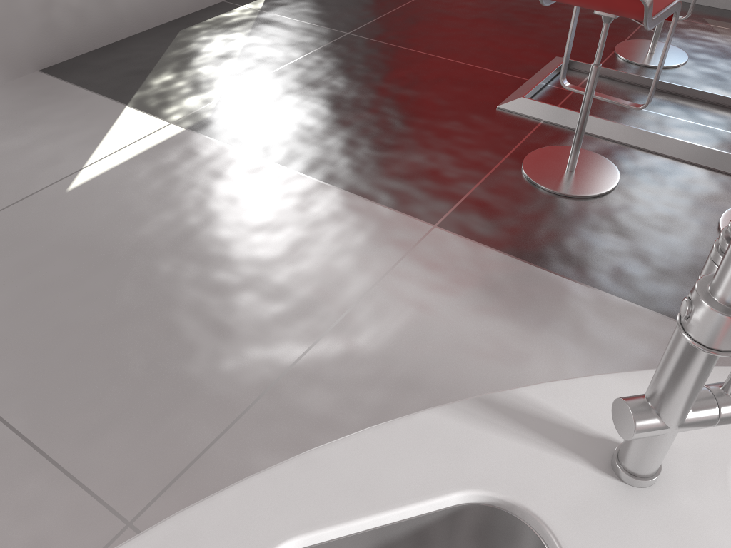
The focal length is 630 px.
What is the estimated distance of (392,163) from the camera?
2.85 metres

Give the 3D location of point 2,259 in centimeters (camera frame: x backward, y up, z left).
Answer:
(-233, 5, 134)

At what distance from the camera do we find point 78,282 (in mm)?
2235

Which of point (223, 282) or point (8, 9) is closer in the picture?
point (223, 282)

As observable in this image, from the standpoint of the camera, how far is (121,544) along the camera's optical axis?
0.62 meters

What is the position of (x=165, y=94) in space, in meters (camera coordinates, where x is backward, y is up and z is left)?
(-3.38, 0.96, 1.07)

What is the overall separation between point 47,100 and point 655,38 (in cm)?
344

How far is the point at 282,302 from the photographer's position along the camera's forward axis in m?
2.16

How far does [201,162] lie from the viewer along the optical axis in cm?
286

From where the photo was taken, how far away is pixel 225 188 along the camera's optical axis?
2.70 m

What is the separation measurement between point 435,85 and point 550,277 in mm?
1629

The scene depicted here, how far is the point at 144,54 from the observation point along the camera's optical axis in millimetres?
3796

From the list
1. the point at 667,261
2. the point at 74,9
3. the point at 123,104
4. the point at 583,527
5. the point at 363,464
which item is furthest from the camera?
the point at 74,9

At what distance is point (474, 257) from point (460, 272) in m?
0.10

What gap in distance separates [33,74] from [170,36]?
2.85 ft

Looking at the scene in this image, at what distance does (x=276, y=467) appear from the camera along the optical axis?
68 cm

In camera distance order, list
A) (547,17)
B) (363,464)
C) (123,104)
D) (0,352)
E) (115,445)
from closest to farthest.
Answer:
1. (363,464)
2. (115,445)
3. (0,352)
4. (123,104)
5. (547,17)

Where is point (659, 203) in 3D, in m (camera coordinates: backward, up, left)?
(-2.61, 0.29, -1.22)

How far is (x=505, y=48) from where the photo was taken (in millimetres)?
3873

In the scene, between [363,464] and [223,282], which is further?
[223,282]

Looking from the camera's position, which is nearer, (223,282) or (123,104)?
(223,282)

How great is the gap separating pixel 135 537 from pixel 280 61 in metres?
3.45

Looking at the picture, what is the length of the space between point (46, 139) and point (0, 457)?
5.96 ft
